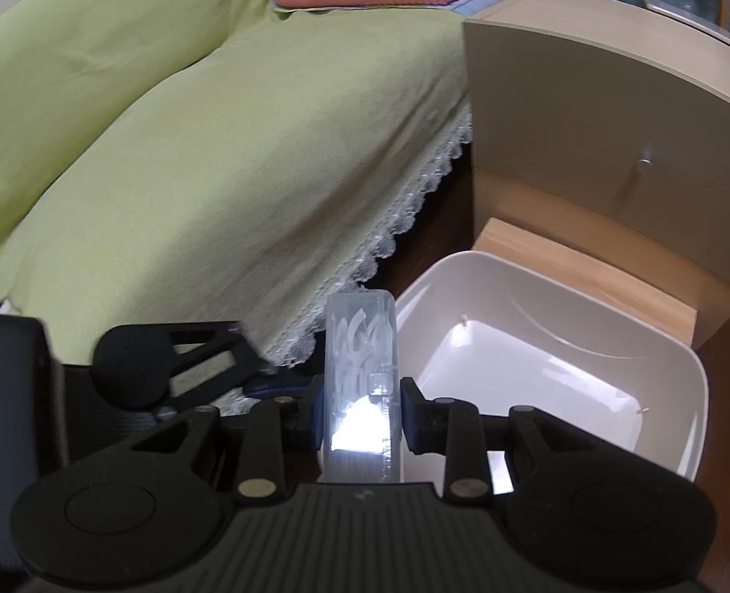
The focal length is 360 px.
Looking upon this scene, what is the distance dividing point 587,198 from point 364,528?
16.05 inches

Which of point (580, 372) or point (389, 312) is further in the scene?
point (580, 372)

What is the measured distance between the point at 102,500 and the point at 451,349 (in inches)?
14.34

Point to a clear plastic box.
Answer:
(362,374)

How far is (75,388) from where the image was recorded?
0.114m

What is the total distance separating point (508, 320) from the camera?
13.94 inches

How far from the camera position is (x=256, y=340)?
0.436 m

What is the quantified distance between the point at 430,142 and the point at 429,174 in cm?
6.0

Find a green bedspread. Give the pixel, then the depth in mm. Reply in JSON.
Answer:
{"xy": [201, 156], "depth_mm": 346}

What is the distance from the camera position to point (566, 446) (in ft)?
0.235

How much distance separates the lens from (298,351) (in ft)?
1.593

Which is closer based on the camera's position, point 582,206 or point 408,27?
point 582,206

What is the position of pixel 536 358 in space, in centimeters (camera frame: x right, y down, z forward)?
(18.1, 6.5, 35.0)

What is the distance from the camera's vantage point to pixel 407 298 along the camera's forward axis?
12.16 inches

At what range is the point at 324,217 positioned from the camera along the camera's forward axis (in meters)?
0.442

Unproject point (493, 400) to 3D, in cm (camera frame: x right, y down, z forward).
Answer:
(13.0, 10.6, 34.2)

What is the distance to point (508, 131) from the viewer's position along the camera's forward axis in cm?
34.5

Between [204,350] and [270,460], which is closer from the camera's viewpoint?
[270,460]

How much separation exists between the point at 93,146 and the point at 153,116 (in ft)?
0.719
